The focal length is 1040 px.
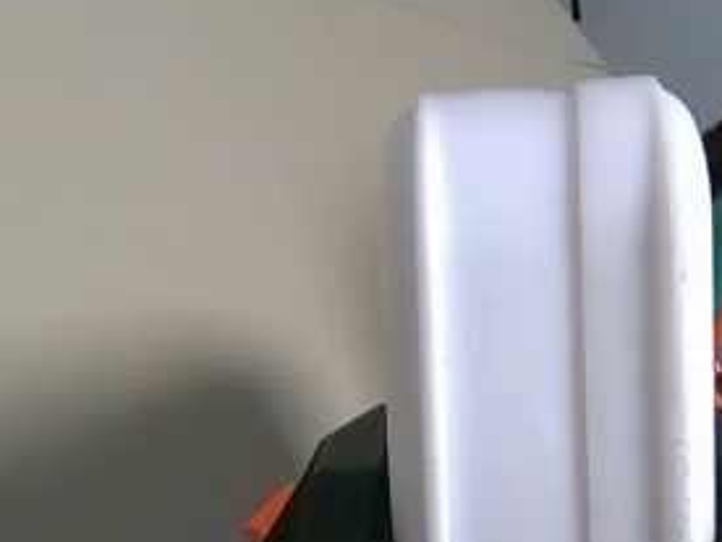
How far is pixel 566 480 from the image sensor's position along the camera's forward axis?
0.089m

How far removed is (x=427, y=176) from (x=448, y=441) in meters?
0.024

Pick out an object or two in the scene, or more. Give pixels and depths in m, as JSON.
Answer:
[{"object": "case", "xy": [542, 417], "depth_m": 0.090}]

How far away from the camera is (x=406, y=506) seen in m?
0.093

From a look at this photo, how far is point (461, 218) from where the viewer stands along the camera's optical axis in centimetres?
9.5

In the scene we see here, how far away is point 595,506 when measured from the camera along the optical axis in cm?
8.8

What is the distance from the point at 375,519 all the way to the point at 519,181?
0.034 meters

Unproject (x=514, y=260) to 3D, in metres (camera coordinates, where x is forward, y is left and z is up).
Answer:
(0.093, -0.014, 0.001)

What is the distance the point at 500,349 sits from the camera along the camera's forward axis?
9.2 centimetres

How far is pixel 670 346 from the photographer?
8.9cm

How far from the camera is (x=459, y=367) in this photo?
0.092 metres

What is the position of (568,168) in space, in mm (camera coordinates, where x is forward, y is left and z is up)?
(94, -19, 9)

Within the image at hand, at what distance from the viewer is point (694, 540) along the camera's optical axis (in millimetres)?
88
